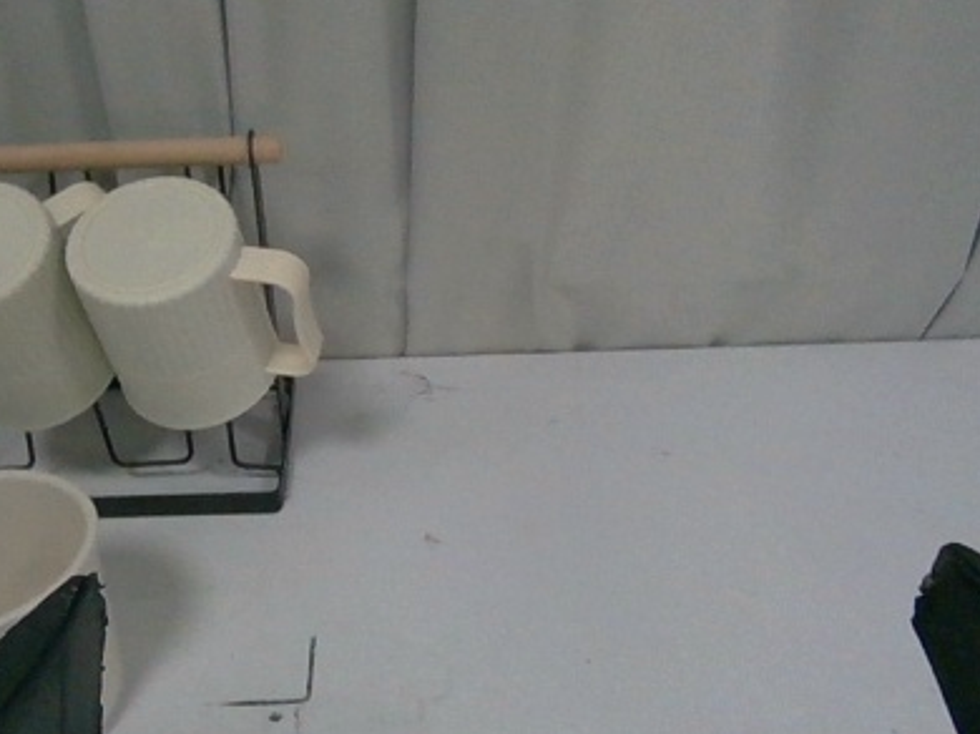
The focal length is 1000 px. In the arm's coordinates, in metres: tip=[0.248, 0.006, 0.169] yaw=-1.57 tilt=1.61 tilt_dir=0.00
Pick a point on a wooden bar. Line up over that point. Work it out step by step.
Wooden bar: pixel (224, 149)
Spot straight below the gripper: below the picture
Offset right in the picture: about -0.089 m
Offset up in the picture: about 0.392 m
Picture right, in the arm's axes = (cos(yaw), sin(yaw)) = (cos(-1.57), sin(-1.57)) = (0.001, -1.000)
Picture up, in the arm's axes = (-sin(yaw), cos(yaw)) = (1.000, 0.001)
Move = offset right * picture right + offset up * picture up = -0.089 * (0.001, -1.000) + 0.392 * (1.000, 0.001) = (0.392, 0.089) m
Target = tip + move = (0.248, 0.006) + (0.392, 0.089) = (0.640, 0.095) m
Distance to move = sqrt(0.392^2 + 0.089^2) = 0.402 m
Lined up before the move (within 0.02 m)? 0.402 >= 0.02, so no
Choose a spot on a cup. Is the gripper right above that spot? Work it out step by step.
Cup: pixel (169, 280)
Spot straight below the gripper: below the picture
Offset right in the picture: about -0.102 m
Offset up in the picture: about 0.302 m
Picture right, in the arm's axes = (cos(yaw), sin(yaw)) = (cos(-1.57), sin(-1.57)) = (0.001, -1.000)
Picture up, in the arm's axes = (-sin(yaw), cos(yaw)) = (1.000, 0.001)
Move = offset right * picture right + offset up * picture up = -0.102 * (0.001, -1.000) + 0.302 * (1.000, 0.001) = (0.302, 0.102) m
Target = tip + move = (0.248, 0.006) + (0.302, 0.102) = (0.550, 0.108) m
Distance to move = sqrt(0.302^2 + 0.102^2) = 0.319 m
Lined up (within 0.02 m)? 0.319 >= 0.02, so no
